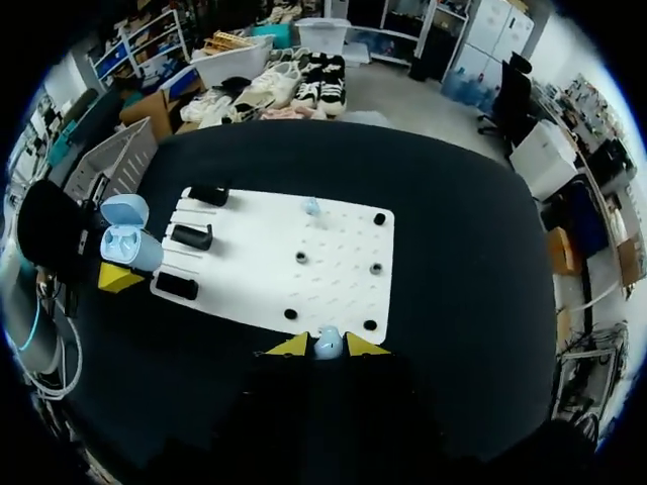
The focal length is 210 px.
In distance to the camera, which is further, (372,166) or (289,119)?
(289,119)

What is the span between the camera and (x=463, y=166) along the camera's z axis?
1.006 feet

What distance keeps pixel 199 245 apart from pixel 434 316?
0.925 feet

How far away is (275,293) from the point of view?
21.8 centimetres

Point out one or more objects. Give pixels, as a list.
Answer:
- small light blue earbud (327, 342)

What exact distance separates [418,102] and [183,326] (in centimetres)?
243.6

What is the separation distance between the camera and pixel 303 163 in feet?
0.938

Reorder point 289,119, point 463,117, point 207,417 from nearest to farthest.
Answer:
1. point 207,417
2. point 289,119
3. point 463,117

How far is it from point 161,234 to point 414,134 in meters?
0.454

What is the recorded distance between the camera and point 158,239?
9.39 inches

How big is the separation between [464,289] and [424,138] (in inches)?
10.72

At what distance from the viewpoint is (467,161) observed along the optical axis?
1.028 feet

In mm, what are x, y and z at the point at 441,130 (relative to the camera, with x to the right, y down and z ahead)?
(1016, -1106, 1487)

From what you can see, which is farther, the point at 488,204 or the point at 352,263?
the point at 488,204

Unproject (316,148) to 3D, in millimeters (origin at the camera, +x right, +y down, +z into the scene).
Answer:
(-17, -162, 297)

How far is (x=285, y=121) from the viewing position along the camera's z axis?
1.051 ft

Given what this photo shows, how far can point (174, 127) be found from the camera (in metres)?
0.982

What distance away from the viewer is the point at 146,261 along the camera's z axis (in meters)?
0.098
